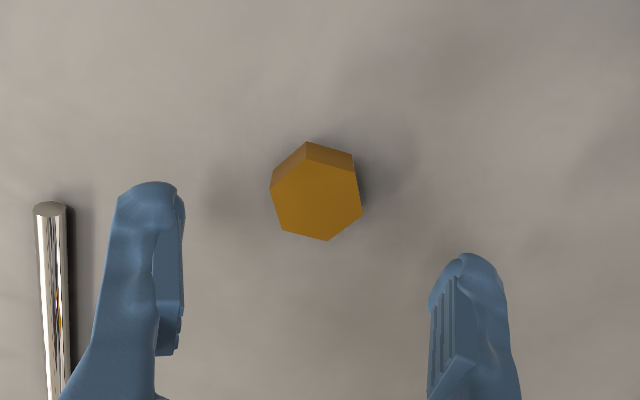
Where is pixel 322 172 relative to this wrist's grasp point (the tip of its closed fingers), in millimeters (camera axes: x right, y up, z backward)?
(2, 23, -10)

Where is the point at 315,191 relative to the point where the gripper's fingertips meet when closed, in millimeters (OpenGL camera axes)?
(0, 17, -14)

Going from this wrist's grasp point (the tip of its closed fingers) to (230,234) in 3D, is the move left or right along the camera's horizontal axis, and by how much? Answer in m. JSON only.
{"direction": "left", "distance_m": 0.033}

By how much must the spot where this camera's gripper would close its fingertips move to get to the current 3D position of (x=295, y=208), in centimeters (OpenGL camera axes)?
(-0.7, 1.1, -1.7)

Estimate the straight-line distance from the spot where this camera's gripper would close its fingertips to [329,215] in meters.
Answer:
0.021

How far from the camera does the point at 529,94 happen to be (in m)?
0.135

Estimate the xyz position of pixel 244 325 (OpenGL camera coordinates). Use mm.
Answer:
(-33, -55, -186)

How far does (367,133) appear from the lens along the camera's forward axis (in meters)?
0.141

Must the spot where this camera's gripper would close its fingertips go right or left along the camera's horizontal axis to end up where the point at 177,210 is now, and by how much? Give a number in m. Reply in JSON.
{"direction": "left", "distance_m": 0.034}

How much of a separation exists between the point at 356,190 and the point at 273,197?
27 millimetres

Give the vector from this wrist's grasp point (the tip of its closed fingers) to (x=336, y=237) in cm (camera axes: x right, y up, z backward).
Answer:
(0.8, 0.0, -4.0)

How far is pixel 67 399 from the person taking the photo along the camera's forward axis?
2.43 inches

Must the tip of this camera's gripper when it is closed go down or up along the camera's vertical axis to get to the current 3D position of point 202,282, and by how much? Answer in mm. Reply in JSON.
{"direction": "down", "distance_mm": 20}

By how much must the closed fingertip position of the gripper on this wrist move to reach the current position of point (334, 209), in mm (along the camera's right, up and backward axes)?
(6, 11, -17)

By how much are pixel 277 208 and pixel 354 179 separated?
0.027 m

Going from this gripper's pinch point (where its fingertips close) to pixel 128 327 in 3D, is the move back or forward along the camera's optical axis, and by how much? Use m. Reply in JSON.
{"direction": "back", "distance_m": 0.047}

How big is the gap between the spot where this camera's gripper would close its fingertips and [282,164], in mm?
36

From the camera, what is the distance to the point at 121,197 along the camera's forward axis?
10.3 centimetres

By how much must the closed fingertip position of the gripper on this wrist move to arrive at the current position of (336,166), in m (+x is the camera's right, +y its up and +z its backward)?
(0.007, 0.024, -0.010)

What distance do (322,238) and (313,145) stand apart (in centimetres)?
3.2
